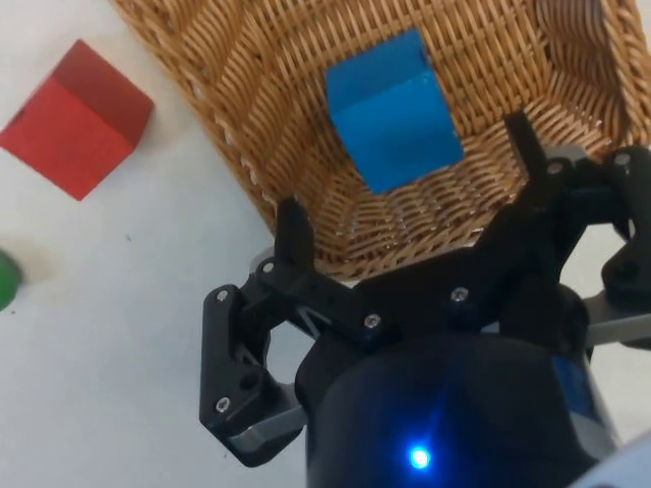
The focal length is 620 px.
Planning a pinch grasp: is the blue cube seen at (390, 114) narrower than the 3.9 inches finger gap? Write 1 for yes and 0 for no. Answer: 1
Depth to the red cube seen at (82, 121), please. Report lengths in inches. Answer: 11.7 inches
